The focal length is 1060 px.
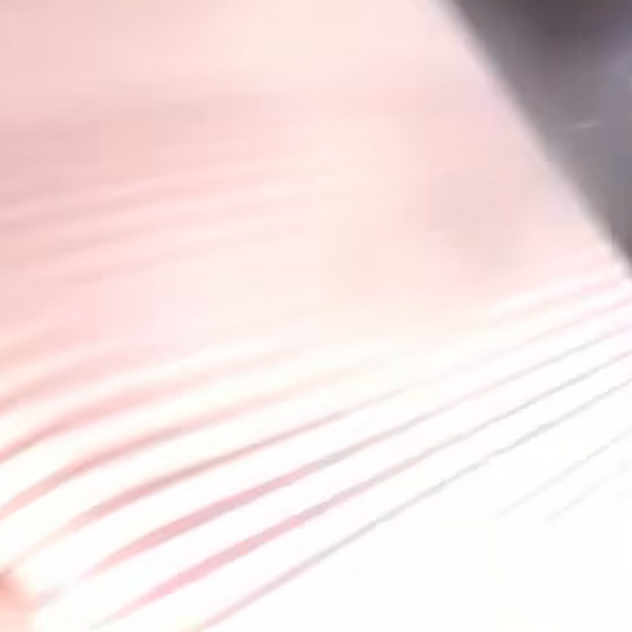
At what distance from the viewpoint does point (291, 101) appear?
14.15 inches

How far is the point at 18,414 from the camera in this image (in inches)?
12.87

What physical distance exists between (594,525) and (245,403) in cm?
13.7

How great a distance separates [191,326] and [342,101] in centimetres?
9.4

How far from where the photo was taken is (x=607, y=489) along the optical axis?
0.42 m

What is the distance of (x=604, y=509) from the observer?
41.7 centimetres

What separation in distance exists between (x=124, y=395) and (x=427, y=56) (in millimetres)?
177

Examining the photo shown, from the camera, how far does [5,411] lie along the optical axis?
0.32m

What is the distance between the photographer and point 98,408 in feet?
1.16

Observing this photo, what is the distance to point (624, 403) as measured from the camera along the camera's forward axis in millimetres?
431

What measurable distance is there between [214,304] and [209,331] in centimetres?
1.0

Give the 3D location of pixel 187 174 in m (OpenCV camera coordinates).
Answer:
(-0.043, -0.045, 0.342)

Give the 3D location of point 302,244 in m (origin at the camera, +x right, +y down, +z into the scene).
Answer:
(-0.007, -0.026, 0.396)

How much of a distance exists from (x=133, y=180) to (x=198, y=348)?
7.7 centimetres

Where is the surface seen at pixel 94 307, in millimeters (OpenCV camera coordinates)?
(-72, -3, 335)

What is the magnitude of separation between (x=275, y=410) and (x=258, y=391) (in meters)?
0.01

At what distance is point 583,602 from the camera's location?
40.0 centimetres

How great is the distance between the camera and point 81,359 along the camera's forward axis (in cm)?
34.1
